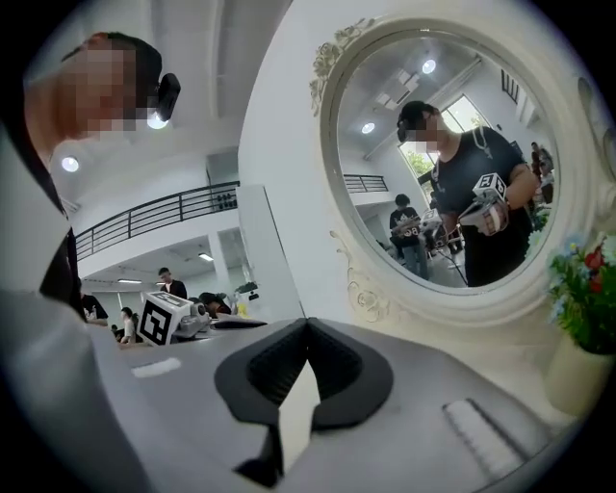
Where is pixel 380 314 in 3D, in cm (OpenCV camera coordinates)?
(19.8, 18.7, 35.4)

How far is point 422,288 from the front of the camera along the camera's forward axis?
25.5 centimetres

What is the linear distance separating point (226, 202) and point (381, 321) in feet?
13.473

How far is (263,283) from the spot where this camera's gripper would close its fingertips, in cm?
108.7

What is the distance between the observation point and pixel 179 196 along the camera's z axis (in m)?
2.981

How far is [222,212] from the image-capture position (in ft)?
10.233

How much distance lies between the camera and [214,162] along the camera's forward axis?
146.36 inches

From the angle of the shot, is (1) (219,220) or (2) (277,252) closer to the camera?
(2) (277,252)

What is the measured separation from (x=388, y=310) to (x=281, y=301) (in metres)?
0.947

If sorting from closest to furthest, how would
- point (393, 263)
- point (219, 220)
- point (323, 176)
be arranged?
1. point (393, 263)
2. point (323, 176)
3. point (219, 220)

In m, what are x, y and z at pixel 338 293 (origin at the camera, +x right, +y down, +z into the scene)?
(0.115, 0.181, 0.538)

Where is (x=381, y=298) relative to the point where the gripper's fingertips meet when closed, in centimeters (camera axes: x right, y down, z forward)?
(19.7, 8.1, 23.6)

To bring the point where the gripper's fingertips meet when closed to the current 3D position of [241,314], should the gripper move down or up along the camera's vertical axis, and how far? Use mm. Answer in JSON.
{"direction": "down", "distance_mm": 694}

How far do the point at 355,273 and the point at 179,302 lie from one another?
41.5 centimetres

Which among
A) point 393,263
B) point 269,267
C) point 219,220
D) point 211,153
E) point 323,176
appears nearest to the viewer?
point 393,263

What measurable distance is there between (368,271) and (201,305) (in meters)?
0.375

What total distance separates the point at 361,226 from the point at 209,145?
222.79 inches

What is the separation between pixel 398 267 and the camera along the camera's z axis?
1.026 ft

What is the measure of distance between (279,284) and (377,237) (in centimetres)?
95.1

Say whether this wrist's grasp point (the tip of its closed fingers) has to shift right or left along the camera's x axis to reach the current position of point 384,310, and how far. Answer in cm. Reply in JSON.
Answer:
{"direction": "right", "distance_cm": 20.8}

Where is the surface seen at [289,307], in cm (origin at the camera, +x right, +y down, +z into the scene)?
(-15.9, 50.6, 113.8)

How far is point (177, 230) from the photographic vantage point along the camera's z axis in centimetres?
268.9

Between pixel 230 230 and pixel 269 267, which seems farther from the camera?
pixel 230 230

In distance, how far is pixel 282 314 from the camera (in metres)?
1.113

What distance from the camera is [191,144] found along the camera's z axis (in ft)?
10.793

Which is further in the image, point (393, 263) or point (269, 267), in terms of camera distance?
point (269, 267)

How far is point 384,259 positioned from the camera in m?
0.335
